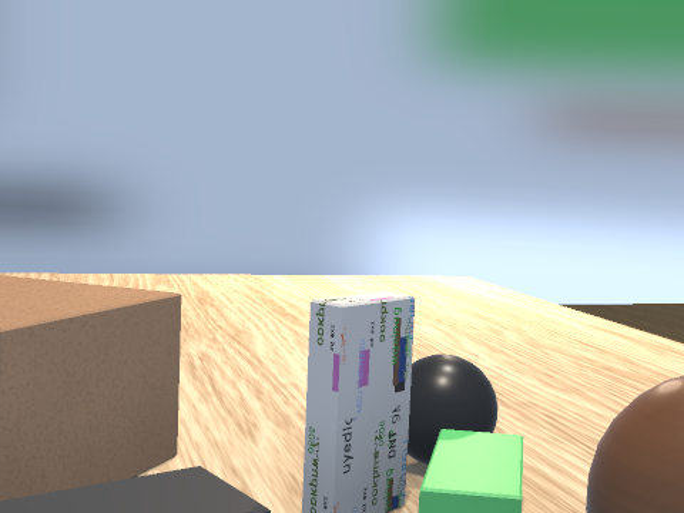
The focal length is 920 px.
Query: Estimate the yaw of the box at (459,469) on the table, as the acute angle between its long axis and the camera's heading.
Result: 11 degrees.
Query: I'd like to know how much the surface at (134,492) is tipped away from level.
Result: 0 degrees.
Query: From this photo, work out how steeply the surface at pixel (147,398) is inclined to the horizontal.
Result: 90 degrees.
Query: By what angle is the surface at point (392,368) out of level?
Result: 90 degrees.
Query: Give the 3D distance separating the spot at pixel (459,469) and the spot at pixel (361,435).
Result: 0.033 meters.
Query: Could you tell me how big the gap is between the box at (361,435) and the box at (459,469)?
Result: 0.010 meters.
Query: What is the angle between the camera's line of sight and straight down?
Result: 84 degrees.
